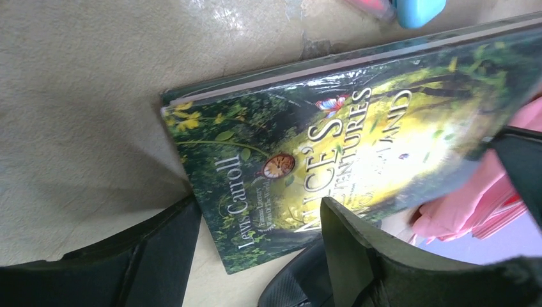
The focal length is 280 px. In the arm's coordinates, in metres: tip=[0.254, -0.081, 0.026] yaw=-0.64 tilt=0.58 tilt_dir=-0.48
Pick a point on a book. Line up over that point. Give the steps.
Book: pixel (362, 126)
Where the gripper would land: (260, 200)
Offset right in the image ≈ 0.051 m
Offset up in the image ≈ 0.037 m
Image right, in the arm's axes = (cos(yaw), sin(yaw)) = (cos(-0.64), sin(-0.64)) = (0.802, -0.597)
Image up, in the arm's axes = (-sin(yaw), cos(yaw)) = (0.597, 0.802)
Move = offset right * image right + offset up * image up = 0.051 * (0.802, -0.597) + 0.037 * (0.597, 0.802) = (0.063, -0.001) m
Goal = tip + move = (0.254, -0.081) + (0.063, -0.001) = (0.317, -0.082) m
Distance to move = sqrt(0.063^2 + (-0.001)^2) = 0.063 m
Lined up already (within 0.02 m)? 0.063 >= 0.02, so no
